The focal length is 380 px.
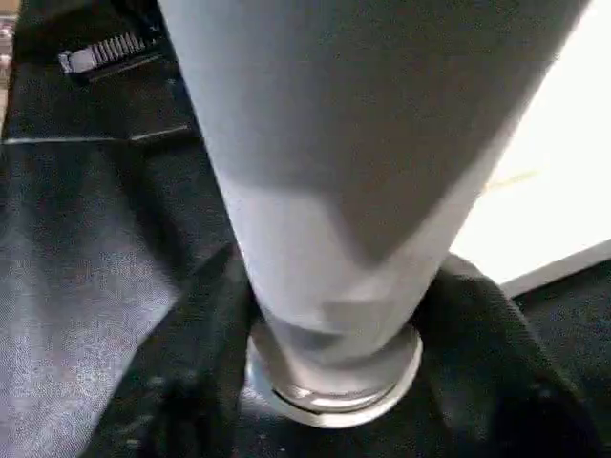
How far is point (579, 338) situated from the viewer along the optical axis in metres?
0.151

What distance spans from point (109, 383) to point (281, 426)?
0.071 meters

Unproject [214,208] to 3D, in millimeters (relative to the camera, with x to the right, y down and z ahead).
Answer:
(-46, -12, 189)

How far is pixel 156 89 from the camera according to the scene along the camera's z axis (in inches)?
9.09

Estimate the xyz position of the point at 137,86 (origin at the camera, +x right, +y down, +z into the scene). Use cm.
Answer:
(-10.4, -9.1, 23.1)

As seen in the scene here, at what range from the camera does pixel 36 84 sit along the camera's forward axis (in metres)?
0.233

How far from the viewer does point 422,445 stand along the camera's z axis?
13.7 cm

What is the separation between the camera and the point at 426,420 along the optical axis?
0.461 feet

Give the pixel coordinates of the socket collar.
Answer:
(334,366)

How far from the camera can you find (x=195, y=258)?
0.175 metres

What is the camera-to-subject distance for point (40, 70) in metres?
0.240

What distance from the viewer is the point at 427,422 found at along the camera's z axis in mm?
140
